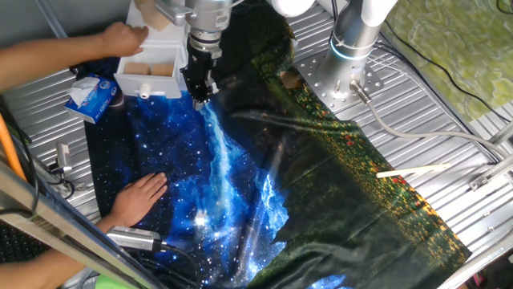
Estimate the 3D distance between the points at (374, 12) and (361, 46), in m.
0.131
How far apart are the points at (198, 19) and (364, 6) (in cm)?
41.5
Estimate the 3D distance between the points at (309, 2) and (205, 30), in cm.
22.0
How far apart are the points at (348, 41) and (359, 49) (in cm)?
4.3
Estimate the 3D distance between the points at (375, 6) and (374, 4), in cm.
0.7
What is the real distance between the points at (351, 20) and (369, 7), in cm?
8.1
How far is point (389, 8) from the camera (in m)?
0.934
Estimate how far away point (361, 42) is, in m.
1.018
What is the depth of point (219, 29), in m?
0.783
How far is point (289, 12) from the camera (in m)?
0.702
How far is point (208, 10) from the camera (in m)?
0.746
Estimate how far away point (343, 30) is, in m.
1.014
